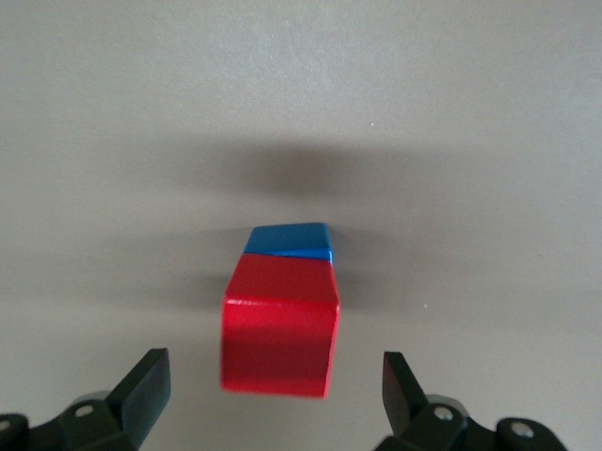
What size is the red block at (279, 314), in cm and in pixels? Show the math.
True span ≈ 6.3 cm
Edges: (274, 394), (284, 258)
Apparent span = √((284 − 274)² + (394 − 258)²) = 136 px
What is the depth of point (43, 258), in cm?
24.2
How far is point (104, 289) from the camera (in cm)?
25.0
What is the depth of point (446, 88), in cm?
21.3
